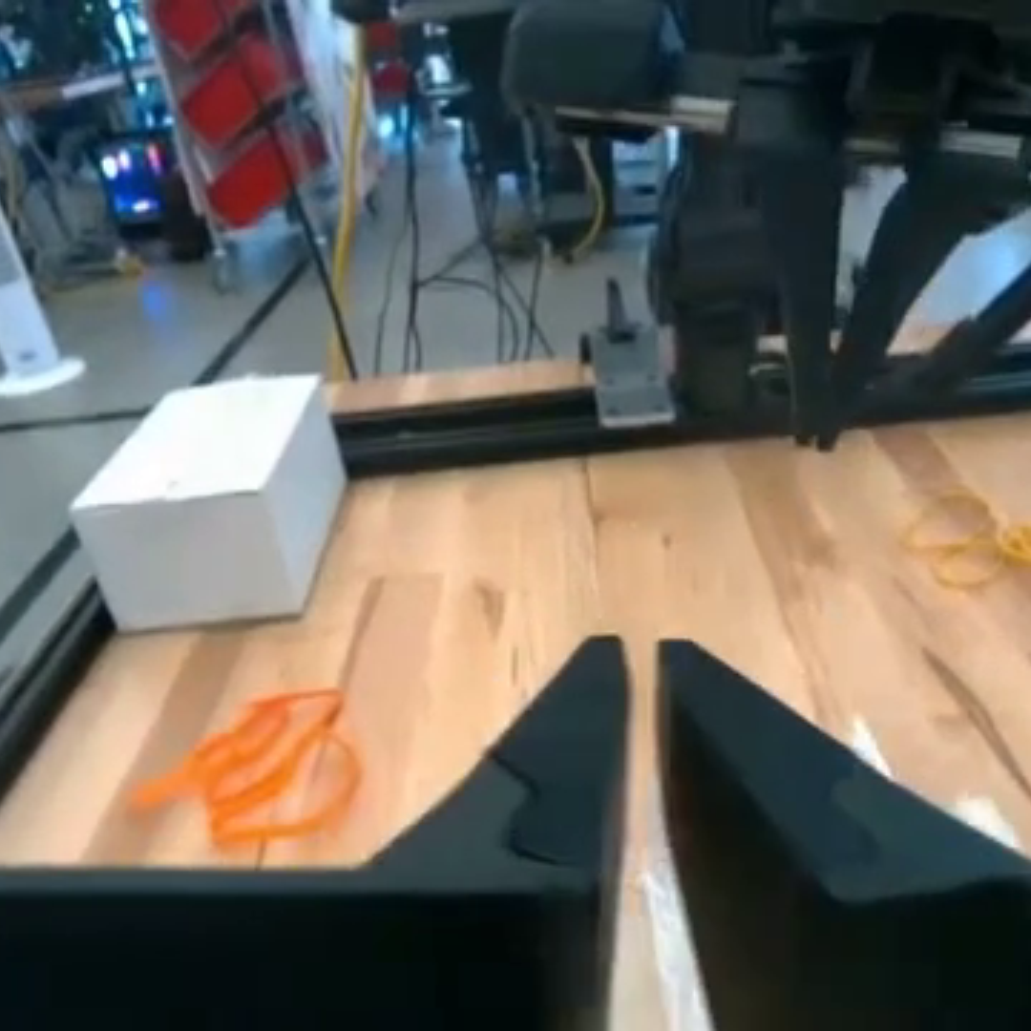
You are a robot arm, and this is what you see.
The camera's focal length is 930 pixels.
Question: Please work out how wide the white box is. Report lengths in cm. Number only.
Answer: 16.2

